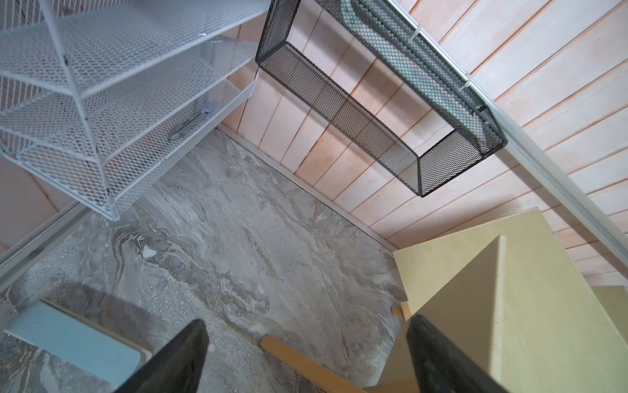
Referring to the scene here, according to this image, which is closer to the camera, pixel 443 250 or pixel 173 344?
pixel 173 344

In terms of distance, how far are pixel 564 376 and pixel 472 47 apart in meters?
0.508

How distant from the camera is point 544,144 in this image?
1.294 feet

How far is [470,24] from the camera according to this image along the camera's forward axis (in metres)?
0.314

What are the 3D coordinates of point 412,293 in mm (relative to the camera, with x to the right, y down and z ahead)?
(240, 200, 507)

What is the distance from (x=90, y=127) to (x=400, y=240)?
0.700 metres

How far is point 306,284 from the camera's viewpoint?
1.555ft

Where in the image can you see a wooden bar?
(299, 364)

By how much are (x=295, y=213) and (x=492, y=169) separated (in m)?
0.431

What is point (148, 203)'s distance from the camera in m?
0.401

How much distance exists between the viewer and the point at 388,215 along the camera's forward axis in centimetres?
62.2

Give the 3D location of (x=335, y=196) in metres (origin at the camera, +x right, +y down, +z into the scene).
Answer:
(0.076, -0.013, 0.629)

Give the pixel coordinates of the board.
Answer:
(492, 306)

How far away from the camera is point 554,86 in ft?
1.110

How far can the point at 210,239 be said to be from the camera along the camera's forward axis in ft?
1.388

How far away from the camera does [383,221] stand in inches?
25.26

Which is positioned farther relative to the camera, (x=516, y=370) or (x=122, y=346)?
(x=516, y=370)

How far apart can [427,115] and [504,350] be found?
0.428m

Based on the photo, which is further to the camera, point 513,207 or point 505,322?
point 513,207
